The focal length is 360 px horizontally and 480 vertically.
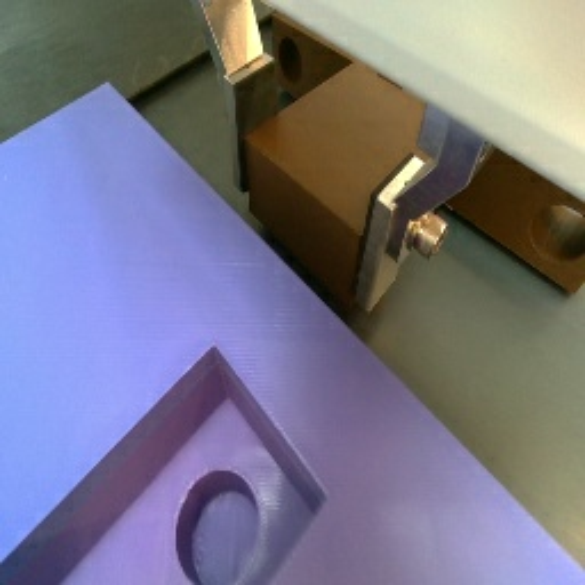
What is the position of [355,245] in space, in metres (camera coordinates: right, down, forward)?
(0.025, -0.013, 0.129)

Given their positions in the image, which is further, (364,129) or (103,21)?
(103,21)

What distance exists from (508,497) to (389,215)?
68 millimetres

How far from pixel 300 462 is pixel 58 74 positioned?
216 millimetres

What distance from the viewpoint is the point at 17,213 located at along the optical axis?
0.10 m

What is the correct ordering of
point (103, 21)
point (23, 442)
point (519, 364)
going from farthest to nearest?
point (103, 21), point (519, 364), point (23, 442)

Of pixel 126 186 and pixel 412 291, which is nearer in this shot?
pixel 126 186

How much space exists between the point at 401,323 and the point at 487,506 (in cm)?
8.5

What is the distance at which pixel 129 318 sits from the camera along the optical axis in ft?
0.27

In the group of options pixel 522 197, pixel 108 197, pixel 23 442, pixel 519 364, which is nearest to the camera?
pixel 23 442

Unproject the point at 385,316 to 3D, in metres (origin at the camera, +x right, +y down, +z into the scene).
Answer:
(0.040, 0.007, 0.145)

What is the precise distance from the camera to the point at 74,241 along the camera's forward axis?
95 millimetres

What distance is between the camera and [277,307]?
0.271ft

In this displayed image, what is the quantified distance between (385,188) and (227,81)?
74 millimetres

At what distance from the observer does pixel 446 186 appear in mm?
101

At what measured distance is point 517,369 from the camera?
132 millimetres

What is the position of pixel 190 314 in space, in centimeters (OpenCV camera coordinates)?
(-2.2, 0.3, 8.3)

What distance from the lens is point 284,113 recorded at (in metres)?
0.16

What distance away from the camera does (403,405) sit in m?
0.07

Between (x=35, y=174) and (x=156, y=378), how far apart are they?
73mm

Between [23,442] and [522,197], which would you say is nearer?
[23,442]

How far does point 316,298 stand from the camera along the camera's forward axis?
0.273 ft

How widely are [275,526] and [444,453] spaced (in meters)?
0.04
